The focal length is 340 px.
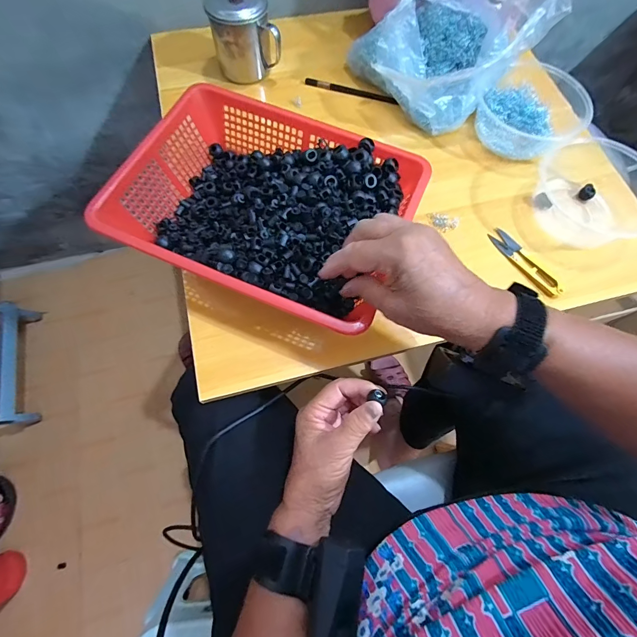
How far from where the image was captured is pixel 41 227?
33.25 inches

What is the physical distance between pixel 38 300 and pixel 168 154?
80.3 cm

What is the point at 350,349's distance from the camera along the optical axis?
0.376 m

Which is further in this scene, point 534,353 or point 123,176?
point 123,176

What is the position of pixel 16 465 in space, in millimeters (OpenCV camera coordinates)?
(-653, 318, 745)

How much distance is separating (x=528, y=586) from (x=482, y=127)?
51.4cm

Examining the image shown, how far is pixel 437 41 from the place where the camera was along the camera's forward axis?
505mm

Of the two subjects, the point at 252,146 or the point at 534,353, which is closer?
the point at 534,353

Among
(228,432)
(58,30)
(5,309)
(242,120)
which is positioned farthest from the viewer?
(5,309)

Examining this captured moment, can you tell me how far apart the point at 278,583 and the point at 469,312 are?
0.817 feet

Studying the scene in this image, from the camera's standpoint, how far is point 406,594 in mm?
252

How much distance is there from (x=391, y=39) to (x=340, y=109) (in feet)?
0.333

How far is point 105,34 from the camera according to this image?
546 millimetres

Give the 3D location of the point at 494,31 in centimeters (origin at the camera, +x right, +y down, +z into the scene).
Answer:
(22.5, -36.5, 43.9)

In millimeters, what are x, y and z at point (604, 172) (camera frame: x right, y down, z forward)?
(400, -203, 480)

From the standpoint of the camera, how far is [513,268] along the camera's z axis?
41.7cm

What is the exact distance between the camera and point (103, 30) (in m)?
0.541

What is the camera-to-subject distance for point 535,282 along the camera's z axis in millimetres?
404

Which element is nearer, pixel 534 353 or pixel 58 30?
pixel 534 353

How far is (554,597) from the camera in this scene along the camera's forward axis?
0.621 ft

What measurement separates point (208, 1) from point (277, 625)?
0.671 metres

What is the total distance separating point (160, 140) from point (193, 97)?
0.071m

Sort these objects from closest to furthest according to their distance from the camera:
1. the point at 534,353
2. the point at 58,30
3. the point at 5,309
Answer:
1. the point at 534,353
2. the point at 58,30
3. the point at 5,309
